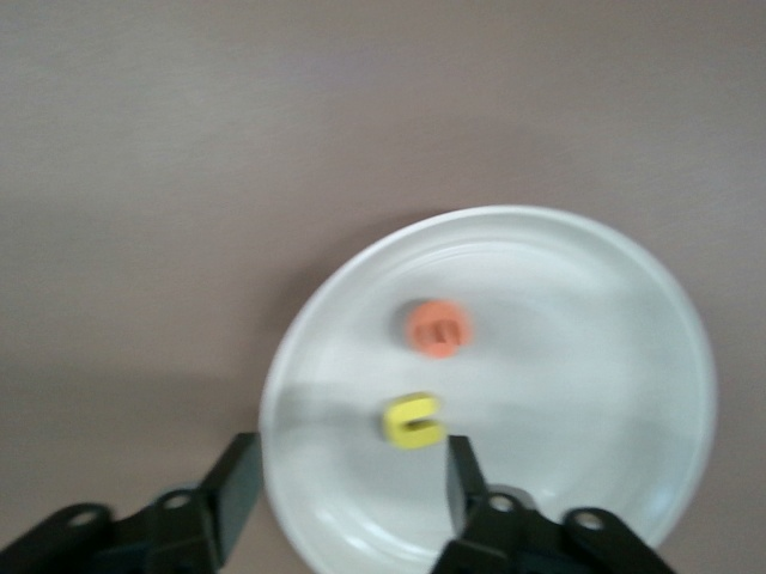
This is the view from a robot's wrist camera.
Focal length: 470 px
Prompt: does the gripper need to shift left to line up with the beige plate @ (588, 359)
1: No
2: Yes
Response: 1

Prompt: How far forward of the tool tip is the beige plate @ (588, 359), along the tool axis?
1: 0.6 centimetres
2: 2.6 centimetres
3: 5.8 centimetres
4: 1.2 centimetres
Response: 3

